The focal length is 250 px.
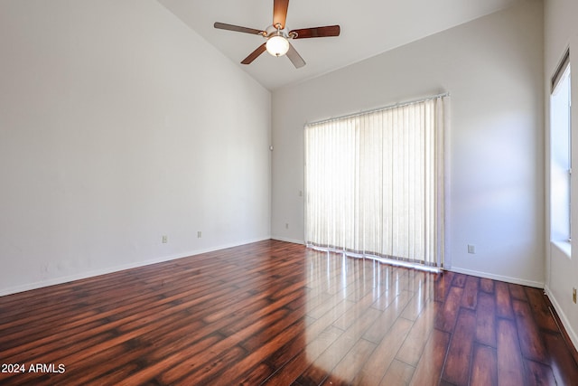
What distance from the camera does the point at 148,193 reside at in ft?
12.8

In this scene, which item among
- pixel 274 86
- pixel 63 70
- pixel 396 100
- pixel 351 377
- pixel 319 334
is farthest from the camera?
pixel 274 86

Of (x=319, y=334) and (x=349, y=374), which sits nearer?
(x=349, y=374)

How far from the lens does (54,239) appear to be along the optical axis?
308 centimetres

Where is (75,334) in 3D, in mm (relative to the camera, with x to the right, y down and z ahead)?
(-1685, 1111, 1999)

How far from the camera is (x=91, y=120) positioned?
3355 mm

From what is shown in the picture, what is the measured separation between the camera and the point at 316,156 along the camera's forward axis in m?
4.96

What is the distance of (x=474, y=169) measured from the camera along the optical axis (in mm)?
3268

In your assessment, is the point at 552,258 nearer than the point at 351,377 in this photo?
No

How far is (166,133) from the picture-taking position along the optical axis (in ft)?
13.5

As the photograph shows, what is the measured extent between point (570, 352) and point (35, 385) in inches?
135

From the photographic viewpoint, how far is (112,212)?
139 inches

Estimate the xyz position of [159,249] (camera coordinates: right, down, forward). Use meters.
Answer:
(-2.06, 0.89, 4.04)

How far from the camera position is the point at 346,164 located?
14.8 ft

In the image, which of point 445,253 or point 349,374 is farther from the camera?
point 445,253

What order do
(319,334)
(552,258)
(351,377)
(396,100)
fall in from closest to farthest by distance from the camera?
1. (351,377)
2. (319,334)
3. (552,258)
4. (396,100)

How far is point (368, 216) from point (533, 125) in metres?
2.29

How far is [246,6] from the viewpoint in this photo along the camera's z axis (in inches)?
147

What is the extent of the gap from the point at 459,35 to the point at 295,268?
3876 millimetres

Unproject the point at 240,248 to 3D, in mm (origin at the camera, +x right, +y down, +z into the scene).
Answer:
(-944, 1077, 4953)

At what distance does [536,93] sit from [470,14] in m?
1.28

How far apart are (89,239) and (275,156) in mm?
3676

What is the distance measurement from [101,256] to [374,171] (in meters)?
4.16
